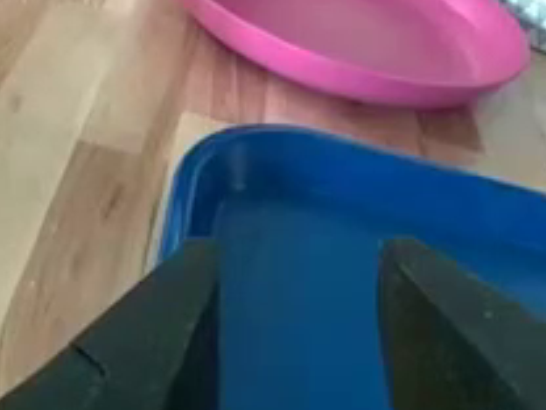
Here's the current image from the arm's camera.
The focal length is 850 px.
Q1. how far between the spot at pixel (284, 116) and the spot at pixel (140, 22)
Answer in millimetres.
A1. Around 112 millimetres.

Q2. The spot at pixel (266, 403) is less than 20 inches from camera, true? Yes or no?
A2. yes

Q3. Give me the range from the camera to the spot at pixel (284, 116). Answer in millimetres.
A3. It's 465 millimetres away.

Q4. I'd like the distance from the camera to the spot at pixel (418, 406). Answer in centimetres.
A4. Its depth is about 9.4 centimetres.

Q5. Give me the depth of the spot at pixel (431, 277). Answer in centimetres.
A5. Estimated at 9.4 centimetres.

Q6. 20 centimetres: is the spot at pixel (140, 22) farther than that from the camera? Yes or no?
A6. yes

